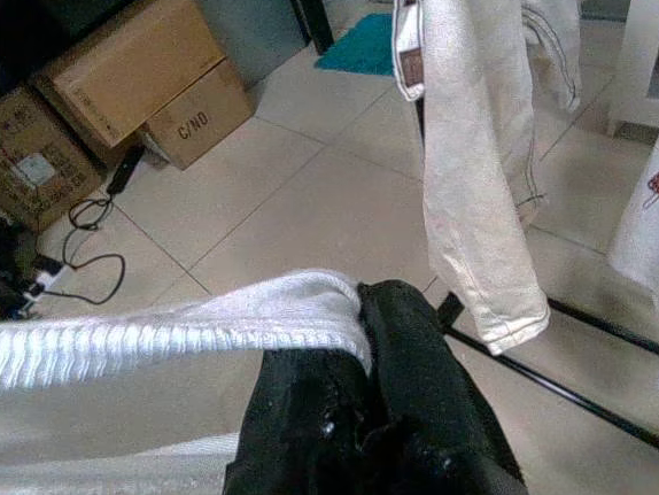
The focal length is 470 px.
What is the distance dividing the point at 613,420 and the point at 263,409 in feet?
2.633

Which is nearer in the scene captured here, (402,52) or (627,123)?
(402,52)

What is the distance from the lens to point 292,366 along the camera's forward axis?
0.208 ft

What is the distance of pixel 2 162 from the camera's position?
52.55 inches

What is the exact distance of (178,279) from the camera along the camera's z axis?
1.132 meters

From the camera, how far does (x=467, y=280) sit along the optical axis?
1.251 feet

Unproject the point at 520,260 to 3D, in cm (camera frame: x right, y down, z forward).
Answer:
(14.2, 1.0, 34.6)

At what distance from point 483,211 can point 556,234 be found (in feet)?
2.182

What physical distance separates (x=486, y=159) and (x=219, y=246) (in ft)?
3.055

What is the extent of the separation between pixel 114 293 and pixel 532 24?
1.101 meters

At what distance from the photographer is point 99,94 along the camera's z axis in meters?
1.176

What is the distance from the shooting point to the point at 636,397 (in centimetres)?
70.3

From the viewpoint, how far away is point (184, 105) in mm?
1308

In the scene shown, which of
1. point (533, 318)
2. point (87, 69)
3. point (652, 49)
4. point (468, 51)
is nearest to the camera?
point (468, 51)

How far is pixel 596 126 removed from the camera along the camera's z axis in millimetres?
1009

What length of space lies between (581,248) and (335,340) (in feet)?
3.059

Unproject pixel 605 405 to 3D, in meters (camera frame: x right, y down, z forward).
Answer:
(0.421, 0.242, 0.708)

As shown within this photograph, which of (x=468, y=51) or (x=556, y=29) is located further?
(x=556, y=29)

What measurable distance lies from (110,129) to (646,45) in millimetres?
1219

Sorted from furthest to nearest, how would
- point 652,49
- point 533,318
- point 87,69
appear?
point 87,69
point 652,49
point 533,318

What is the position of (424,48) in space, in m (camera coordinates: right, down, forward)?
(0.058, -0.121, 0.285)

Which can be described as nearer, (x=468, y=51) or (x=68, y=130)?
(x=468, y=51)

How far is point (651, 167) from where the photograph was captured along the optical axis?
19.64 inches
